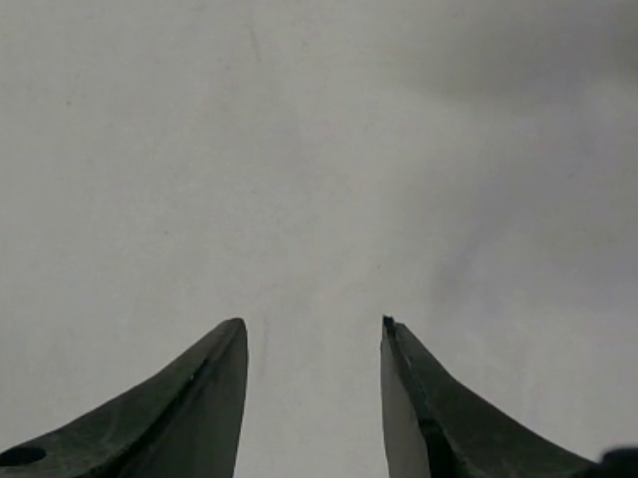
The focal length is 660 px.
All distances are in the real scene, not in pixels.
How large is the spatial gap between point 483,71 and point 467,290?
0.084 meters

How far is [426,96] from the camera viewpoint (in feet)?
0.723

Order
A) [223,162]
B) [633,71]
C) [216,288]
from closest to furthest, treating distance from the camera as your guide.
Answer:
[633,71]
[223,162]
[216,288]

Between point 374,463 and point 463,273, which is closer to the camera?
point 463,273

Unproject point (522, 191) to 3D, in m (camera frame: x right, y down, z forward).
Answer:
(0.072, -0.017, 0.231)

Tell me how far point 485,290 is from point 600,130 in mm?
72

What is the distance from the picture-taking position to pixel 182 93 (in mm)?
233

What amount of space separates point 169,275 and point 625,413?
197mm

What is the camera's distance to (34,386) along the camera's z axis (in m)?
0.311

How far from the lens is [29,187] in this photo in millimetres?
260

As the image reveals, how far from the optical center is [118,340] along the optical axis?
0.290 meters

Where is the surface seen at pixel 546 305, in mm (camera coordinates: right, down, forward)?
(87, 26, 251)

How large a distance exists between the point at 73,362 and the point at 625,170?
0.243 m

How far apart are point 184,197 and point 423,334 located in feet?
0.356

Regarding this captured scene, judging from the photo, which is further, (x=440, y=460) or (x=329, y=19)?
(x=329, y=19)

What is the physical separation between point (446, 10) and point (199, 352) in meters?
0.139

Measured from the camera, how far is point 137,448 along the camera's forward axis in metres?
0.080

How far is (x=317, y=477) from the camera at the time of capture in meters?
0.314

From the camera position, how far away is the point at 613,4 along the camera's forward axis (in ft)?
0.652

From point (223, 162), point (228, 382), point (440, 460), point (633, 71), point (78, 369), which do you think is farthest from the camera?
point (78, 369)

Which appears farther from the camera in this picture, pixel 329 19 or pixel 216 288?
pixel 216 288

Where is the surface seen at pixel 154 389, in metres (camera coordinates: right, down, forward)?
(-0.026, 0.023, 0.103)

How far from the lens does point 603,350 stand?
0.257 meters
